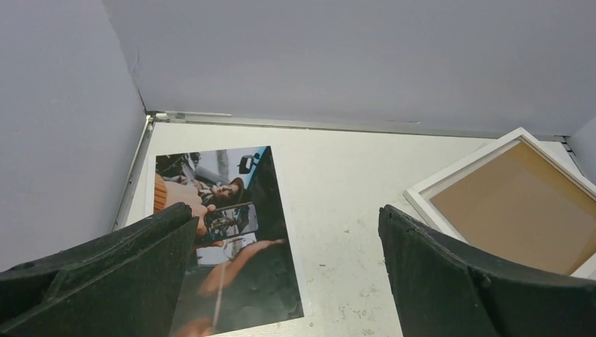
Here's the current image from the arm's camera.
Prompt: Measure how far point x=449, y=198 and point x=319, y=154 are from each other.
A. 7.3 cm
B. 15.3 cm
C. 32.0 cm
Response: C.

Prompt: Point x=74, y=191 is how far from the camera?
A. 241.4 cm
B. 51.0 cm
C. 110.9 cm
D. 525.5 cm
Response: B.

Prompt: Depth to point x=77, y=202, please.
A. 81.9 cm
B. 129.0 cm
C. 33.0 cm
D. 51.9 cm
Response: D.

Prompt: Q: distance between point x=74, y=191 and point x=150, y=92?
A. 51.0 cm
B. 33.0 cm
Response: B.

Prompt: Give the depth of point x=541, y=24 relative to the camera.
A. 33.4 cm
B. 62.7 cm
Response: B.

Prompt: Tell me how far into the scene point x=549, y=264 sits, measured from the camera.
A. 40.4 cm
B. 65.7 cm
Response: B.

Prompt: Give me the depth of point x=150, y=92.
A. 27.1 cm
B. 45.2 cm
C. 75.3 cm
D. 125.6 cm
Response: C.

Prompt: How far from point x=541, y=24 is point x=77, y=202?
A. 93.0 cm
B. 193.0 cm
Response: A.

